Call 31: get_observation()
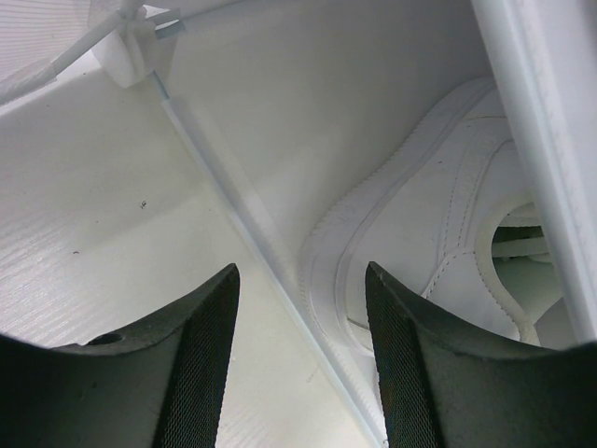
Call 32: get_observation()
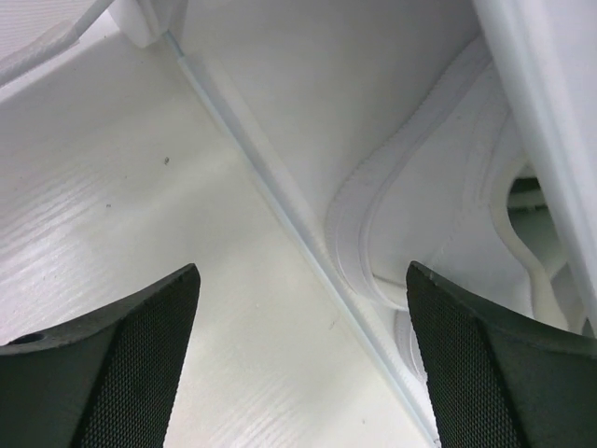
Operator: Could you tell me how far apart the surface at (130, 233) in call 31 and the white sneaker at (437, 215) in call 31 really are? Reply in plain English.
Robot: Between the surface at (130, 233) in call 31 and the white sneaker at (437, 215) in call 31, the distance is 13.7 centimeters.
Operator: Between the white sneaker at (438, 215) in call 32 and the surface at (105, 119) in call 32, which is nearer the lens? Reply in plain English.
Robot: Of the surface at (105, 119) in call 32 and the white sneaker at (438, 215) in call 32, the lower depth value goes to the white sneaker at (438, 215) in call 32.
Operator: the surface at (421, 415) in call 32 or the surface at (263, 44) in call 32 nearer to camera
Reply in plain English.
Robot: Looking at the surface at (421, 415) in call 32 and the surface at (263, 44) in call 32, the camera sits closer to the surface at (263, 44) in call 32.
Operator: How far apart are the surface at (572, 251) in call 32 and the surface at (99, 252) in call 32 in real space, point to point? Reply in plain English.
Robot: A straight line from the surface at (572, 251) in call 32 to the surface at (99, 252) in call 32 would be 18.1 centimeters long.
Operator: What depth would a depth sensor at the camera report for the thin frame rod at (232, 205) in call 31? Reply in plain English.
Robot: The thin frame rod at (232, 205) in call 31 is at a depth of 18.9 centimeters.
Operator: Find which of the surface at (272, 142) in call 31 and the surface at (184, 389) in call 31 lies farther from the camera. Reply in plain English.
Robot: Given the surface at (272, 142) in call 31 and the surface at (184, 389) in call 31, the farther one from the lens is the surface at (272, 142) in call 31.
